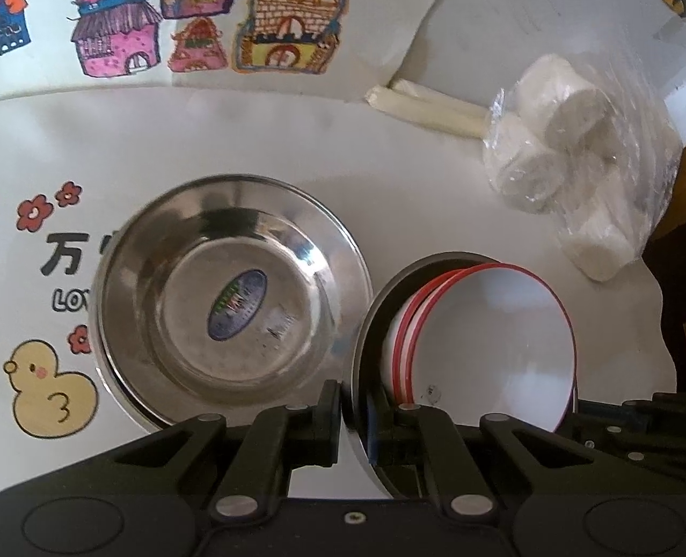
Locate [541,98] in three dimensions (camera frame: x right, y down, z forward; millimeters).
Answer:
(151, -140, 259)

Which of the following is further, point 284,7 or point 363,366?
point 284,7

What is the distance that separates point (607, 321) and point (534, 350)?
24.7 centimetres

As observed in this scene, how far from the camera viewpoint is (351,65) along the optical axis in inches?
12.20

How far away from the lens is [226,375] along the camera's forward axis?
0.716ft

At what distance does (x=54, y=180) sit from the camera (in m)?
0.24

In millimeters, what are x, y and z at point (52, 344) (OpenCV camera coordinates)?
(-181, 39, 198)

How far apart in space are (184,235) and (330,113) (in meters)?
0.18

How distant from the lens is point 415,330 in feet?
0.45

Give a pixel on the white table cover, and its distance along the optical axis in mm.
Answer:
(49, 395), 187 mm

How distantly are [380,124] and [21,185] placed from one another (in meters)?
0.31

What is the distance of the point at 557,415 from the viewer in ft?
0.49

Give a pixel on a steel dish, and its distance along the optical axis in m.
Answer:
(376, 346), 0.145 m

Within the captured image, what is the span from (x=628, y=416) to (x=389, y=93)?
0.31 m

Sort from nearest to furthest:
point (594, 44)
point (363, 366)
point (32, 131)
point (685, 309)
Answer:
point (363, 366) < point (32, 131) < point (594, 44) < point (685, 309)

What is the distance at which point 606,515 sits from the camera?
47 millimetres

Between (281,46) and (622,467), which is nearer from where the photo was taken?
(622,467)

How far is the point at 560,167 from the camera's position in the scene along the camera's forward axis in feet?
0.98

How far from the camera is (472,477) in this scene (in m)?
0.07
